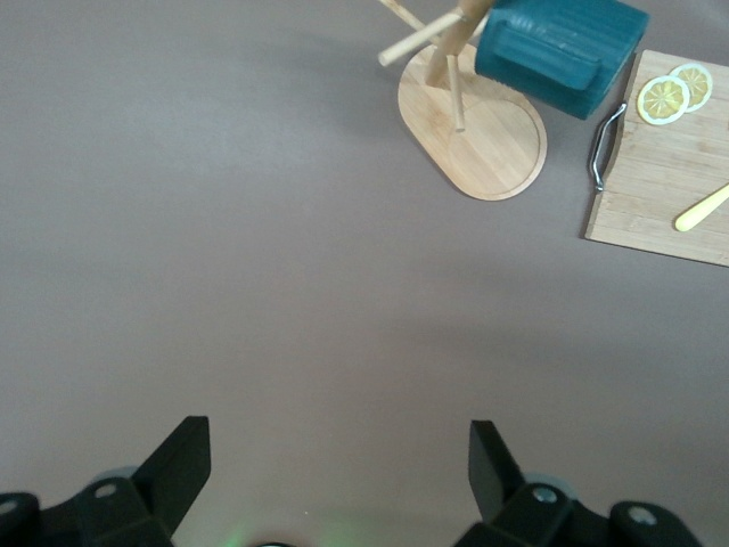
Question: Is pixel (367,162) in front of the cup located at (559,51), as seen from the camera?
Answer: no

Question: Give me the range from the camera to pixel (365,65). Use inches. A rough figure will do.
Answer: roughly 22 in

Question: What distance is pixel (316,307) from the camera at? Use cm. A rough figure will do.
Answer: roughly 61 cm

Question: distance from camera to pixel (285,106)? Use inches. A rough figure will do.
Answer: roughly 22 in

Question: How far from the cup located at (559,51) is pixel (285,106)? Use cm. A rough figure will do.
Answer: roughly 36 cm

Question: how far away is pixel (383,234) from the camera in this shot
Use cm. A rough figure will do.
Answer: roughly 59 cm

